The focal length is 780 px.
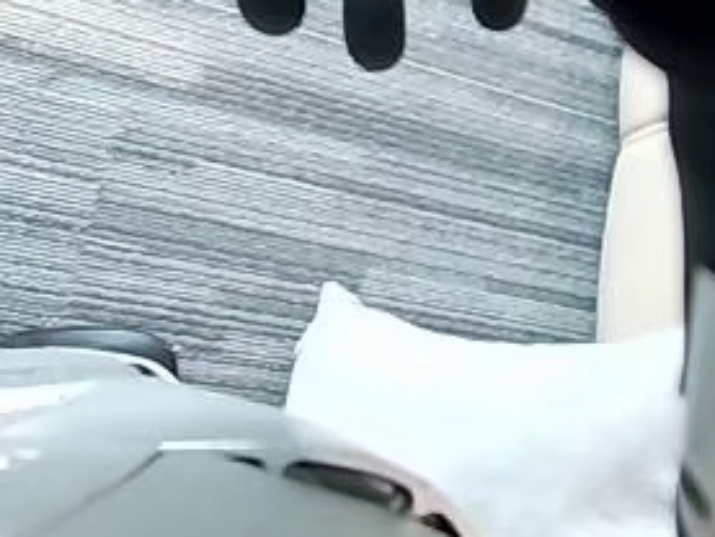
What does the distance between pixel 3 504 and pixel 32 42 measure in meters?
0.516

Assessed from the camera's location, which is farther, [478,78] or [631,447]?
[478,78]

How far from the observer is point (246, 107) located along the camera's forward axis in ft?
1.988

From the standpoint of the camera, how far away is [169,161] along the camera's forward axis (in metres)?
0.586

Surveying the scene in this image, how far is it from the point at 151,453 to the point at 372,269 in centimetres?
47.6

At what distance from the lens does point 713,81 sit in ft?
0.192

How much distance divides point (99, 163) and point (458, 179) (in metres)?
0.277

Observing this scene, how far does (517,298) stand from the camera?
65.5 cm

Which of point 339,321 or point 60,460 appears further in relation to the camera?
point 339,321

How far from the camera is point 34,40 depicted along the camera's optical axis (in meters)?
0.564

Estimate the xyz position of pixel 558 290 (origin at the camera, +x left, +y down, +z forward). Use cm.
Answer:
(-17.5, 1.8, 66.5)

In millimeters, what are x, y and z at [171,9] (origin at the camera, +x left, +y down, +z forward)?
(140, -199, 595)

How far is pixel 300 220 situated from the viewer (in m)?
0.612

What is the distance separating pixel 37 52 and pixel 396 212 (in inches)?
11.19

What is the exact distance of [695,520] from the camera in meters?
0.083

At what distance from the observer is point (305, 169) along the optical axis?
615 mm

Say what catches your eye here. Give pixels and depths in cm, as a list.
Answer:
- white cushion (545, 455): 36.1 cm

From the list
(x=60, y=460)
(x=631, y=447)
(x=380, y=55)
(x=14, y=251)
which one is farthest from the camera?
(x=14, y=251)
